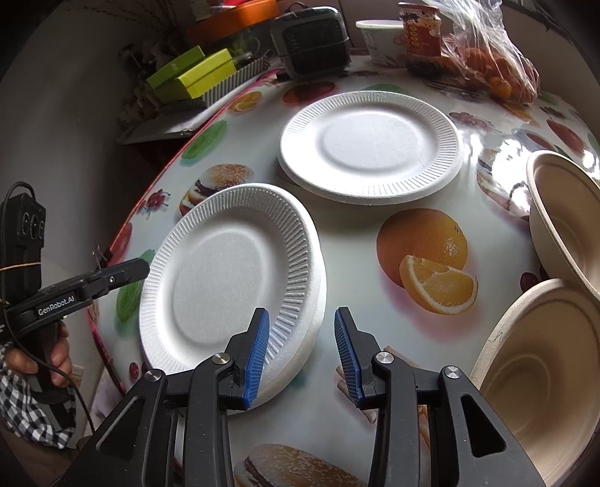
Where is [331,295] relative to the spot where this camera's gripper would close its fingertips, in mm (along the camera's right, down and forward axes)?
(19, -11, 16)

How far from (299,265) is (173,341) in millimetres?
119

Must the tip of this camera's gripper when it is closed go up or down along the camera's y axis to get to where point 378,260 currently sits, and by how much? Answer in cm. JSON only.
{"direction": "up", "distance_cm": 3.3}

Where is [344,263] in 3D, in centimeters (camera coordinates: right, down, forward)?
(3.0, 0.6, 15.2)

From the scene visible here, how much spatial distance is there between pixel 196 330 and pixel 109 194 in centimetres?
107.7

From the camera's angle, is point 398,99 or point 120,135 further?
point 120,135

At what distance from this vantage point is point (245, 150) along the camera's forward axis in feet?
0.835

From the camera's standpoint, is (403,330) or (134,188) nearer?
(403,330)

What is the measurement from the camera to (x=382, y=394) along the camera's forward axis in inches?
2.45

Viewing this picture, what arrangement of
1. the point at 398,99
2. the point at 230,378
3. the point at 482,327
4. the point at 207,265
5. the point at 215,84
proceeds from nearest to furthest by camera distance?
the point at 230,378
the point at 482,327
the point at 207,265
the point at 398,99
the point at 215,84

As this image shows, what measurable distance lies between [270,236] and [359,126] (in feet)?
0.494

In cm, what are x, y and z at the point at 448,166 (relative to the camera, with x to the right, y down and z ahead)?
(11.7, -7.0, 14.5)

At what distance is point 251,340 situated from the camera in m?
0.089

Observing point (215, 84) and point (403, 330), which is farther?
point (215, 84)

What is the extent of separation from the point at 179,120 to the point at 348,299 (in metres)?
0.577

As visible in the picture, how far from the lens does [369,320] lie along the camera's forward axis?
0.428 ft

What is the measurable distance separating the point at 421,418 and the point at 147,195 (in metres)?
0.410

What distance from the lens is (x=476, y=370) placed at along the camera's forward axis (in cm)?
9.3

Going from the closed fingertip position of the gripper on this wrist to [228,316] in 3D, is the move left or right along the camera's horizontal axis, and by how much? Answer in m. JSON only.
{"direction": "left", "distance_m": 0.050}

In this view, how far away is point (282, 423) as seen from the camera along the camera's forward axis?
11.4 centimetres

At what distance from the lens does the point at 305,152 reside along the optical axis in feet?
0.662

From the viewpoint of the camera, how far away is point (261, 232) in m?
0.170

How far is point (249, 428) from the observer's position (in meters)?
0.117

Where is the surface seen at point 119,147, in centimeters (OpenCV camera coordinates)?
(-82.3, -49.1, 73.2)

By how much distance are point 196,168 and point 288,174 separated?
0.165 m

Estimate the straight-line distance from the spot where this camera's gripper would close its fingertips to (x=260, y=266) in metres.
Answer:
0.050

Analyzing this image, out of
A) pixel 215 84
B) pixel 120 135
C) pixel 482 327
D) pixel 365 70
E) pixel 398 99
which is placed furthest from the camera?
pixel 120 135
